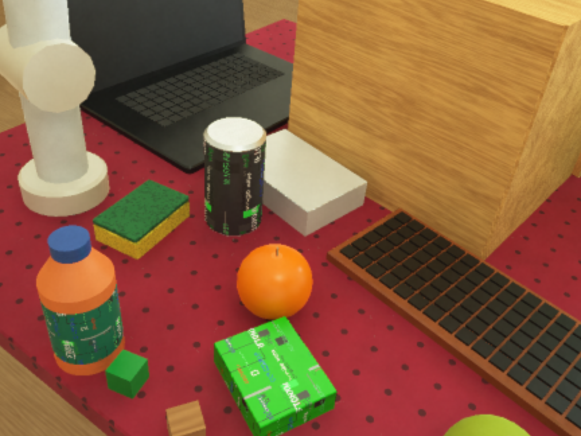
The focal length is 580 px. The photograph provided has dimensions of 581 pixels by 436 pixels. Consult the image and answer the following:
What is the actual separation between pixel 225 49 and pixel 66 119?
0.476 metres

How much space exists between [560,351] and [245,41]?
0.771 m

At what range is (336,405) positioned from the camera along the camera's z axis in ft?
1.667

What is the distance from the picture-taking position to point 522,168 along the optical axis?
1.970 ft

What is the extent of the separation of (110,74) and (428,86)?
500mm

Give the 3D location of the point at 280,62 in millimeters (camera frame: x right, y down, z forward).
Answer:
(-18, -276, 1018)

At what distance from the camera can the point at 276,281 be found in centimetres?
53.5

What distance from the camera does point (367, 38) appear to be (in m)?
0.638

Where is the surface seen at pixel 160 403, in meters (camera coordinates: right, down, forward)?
(-0.108, 0.154, 0.499)

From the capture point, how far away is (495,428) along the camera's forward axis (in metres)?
0.419

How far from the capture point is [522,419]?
51.0 centimetres

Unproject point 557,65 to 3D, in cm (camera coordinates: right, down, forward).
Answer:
(24.5, -14.0, 51.8)

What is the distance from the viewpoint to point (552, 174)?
72.4 centimetres

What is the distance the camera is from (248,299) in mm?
547

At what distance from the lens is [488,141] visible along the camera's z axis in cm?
58.8
